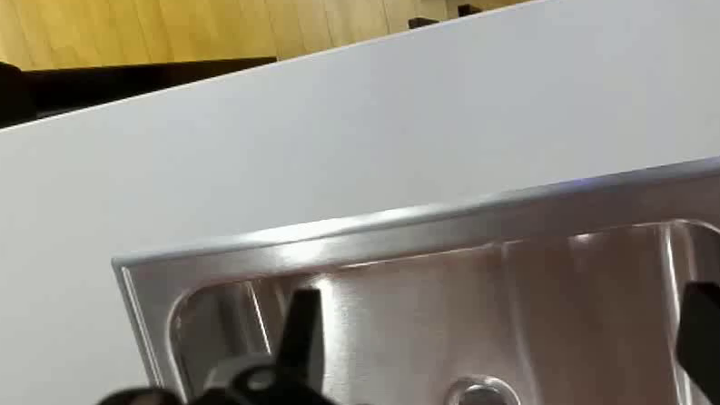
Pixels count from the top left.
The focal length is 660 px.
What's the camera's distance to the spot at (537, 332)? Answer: 53.4 centimetres
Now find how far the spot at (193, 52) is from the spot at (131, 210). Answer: 101.0 centimetres
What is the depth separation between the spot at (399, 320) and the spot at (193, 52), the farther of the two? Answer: 88.1 centimetres
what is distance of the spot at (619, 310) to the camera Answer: 50.8 centimetres
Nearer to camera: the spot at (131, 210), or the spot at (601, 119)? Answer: The spot at (601, 119)
